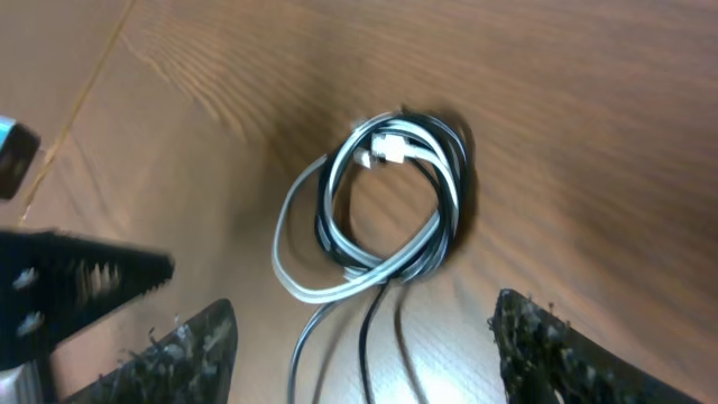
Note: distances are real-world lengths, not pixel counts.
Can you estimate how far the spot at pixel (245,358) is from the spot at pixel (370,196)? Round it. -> 15 centimetres
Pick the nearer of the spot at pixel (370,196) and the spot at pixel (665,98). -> the spot at pixel (665,98)
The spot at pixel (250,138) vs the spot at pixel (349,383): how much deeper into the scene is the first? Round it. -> 12 centimetres
